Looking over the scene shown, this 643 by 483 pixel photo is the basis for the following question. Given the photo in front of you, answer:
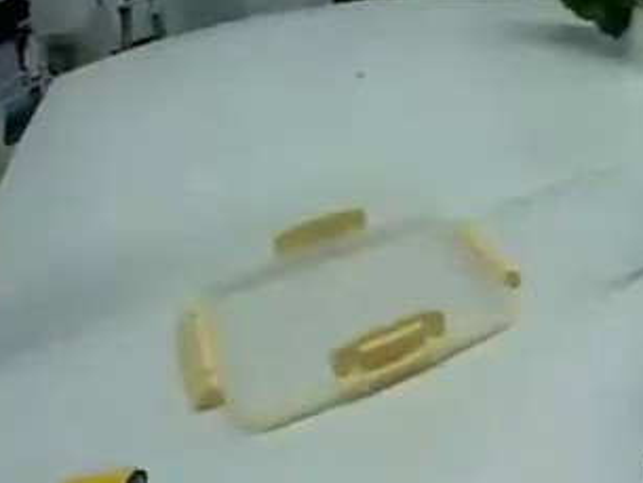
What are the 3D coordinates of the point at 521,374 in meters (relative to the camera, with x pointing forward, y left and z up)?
(0.212, -0.104, -0.070)

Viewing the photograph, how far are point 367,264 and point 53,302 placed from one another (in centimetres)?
24.0

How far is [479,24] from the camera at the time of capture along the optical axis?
82.0cm

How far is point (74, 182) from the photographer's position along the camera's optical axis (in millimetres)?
439

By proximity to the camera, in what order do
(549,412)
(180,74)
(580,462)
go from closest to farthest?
(580,462) → (549,412) → (180,74)

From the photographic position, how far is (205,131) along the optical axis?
1.577 ft

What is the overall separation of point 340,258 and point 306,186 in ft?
0.308

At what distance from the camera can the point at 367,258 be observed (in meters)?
0.295

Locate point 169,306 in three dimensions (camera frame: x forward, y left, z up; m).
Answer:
(0.281, 0.101, -0.041)

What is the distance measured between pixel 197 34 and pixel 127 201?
71.4cm

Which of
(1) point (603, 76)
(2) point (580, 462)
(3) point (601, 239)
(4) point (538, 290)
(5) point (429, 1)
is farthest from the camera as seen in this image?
(5) point (429, 1)

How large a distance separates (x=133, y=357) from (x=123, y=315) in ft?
0.128

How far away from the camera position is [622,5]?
593 millimetres

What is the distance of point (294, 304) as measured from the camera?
0.886 feet

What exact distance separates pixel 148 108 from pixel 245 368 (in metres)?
0.469

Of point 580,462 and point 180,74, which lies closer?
point 580,462

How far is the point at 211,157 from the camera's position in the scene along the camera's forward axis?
43.2cm

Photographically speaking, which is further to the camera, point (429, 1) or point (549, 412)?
point (429, 1)

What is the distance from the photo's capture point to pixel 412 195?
13.56 inches

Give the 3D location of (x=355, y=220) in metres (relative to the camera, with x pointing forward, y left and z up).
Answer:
(0.281, -0.021, 0.013)

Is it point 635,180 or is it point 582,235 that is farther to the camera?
point 635,180

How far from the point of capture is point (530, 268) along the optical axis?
269 millimetres
